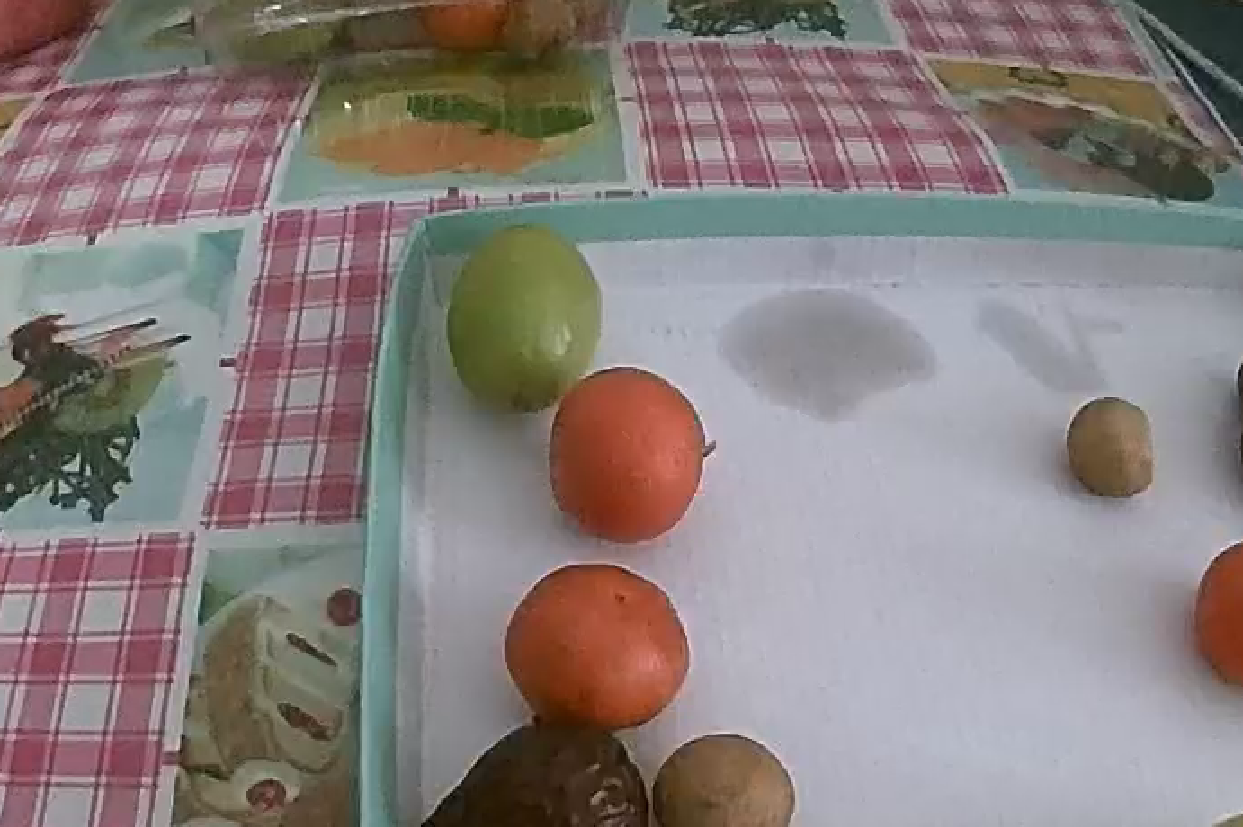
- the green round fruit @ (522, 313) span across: 3.9 centimetres
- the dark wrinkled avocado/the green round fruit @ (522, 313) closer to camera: the dark wrinkled avocado
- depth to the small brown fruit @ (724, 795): 20.6 centimetres
